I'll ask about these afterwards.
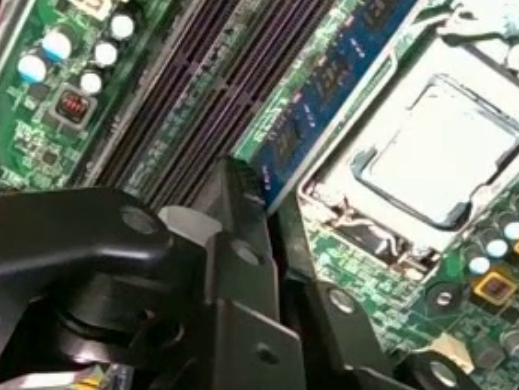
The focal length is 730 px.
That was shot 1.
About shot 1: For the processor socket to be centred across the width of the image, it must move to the left.
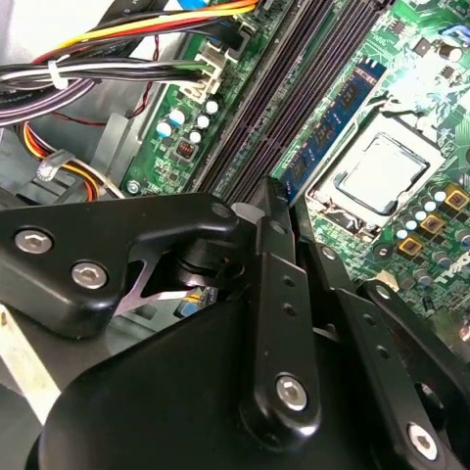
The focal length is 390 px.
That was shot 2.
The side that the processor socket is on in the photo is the right.
